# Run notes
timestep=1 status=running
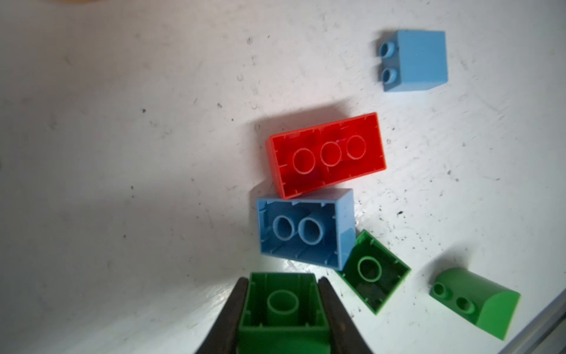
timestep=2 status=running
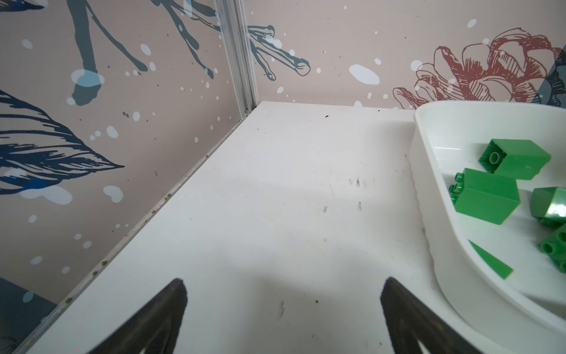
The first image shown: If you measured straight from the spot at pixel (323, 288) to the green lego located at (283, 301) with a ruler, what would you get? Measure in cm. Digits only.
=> 1.9
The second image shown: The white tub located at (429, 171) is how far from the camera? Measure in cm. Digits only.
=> 17.7
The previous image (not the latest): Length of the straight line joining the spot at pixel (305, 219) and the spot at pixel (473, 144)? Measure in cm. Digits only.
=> 16.0
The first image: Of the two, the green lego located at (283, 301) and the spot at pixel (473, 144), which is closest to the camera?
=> green lego located at (283, 301)
